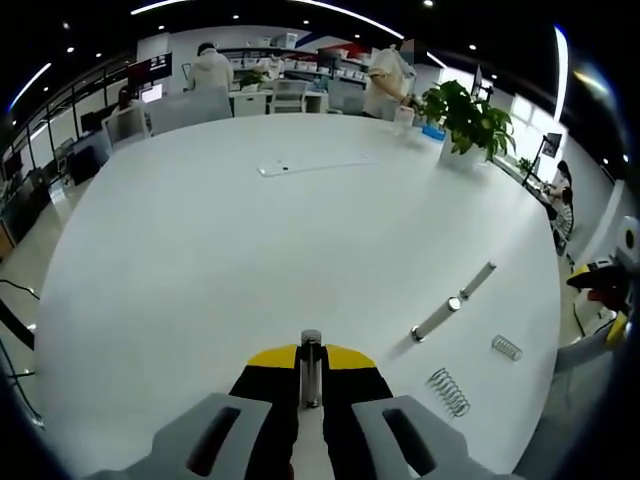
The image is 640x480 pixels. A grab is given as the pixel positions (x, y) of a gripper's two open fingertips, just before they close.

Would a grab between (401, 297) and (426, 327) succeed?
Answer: No

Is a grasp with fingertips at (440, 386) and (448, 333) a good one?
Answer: No

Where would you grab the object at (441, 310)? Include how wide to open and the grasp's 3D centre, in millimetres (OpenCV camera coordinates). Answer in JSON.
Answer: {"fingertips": [[421, 307], [444, 337]], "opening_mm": 34, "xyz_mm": [100, 61, 150]}

